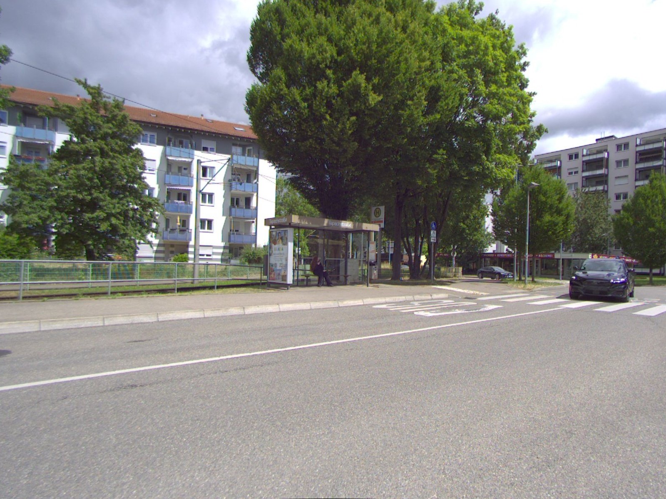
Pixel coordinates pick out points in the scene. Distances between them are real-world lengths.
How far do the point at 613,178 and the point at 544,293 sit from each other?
2761 inches

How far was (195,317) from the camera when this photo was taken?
879cm

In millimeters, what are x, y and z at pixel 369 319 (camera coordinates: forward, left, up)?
(8889, -797, -1478)

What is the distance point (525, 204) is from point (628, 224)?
20869 millimetres

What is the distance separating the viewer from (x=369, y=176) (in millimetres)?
17229

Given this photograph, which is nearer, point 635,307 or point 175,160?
point 635,307

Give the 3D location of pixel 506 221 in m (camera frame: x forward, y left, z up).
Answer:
(26.80, -11.36, 1.76)

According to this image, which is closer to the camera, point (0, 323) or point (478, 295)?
point (0, 323)

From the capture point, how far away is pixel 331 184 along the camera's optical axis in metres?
16.5

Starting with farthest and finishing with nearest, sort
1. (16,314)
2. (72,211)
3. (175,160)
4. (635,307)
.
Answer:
(175,160) > (72,211) > (635,307) > (16,314)

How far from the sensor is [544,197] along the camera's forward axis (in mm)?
24088

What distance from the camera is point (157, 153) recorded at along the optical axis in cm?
4154

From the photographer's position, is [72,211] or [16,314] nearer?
[16,314]

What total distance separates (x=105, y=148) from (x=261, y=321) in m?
17.4

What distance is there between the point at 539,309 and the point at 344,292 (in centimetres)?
565

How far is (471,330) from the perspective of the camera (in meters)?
8.00

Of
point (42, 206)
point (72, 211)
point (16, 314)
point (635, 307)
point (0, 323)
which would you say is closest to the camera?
point (0, 323)

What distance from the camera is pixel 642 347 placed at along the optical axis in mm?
6797

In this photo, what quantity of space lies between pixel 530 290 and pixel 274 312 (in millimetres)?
13080

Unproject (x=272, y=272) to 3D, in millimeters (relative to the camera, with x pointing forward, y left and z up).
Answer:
(14828, 2176, -818)

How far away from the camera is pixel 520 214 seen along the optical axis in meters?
25.6

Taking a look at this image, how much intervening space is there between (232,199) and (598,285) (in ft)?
124

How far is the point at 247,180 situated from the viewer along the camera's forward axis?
44167 millimetres
